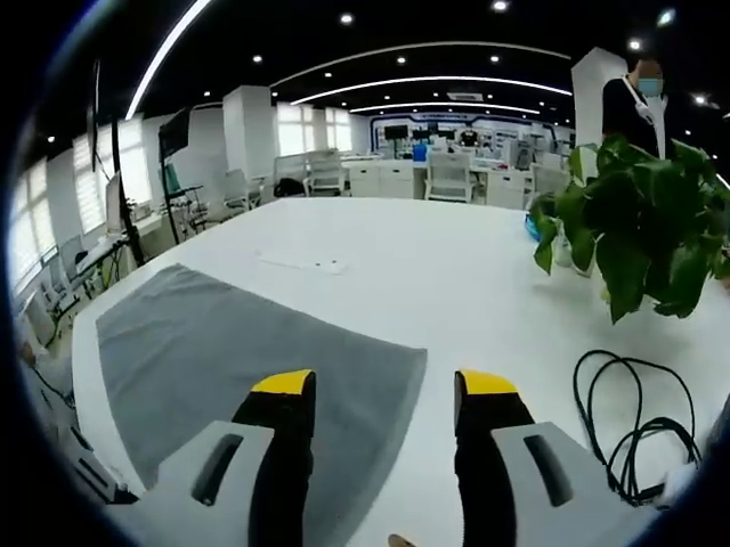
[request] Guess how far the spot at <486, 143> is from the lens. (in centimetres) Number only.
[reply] 527.1
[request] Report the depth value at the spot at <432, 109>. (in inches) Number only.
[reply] 216.7
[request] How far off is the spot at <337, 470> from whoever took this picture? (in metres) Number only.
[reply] 0.145
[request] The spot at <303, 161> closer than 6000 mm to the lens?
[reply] Yes
